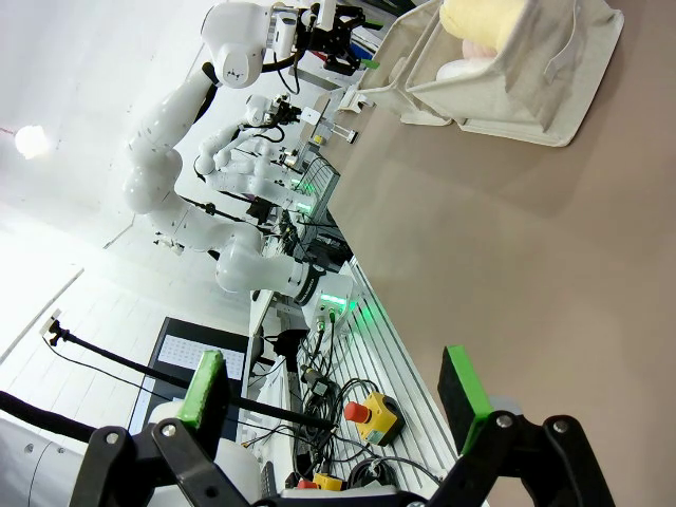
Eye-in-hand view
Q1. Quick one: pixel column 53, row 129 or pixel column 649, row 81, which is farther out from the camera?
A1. Pixel column 53, row 129.

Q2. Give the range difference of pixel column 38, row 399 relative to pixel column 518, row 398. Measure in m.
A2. About 1.608m.

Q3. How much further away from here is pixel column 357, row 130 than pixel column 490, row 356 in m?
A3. About 1.772m.

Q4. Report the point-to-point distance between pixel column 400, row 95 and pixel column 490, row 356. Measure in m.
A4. About 0.479m.

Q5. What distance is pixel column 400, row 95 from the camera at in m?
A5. About 0.639m.

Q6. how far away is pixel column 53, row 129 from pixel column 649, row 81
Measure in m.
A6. About 5.483m.

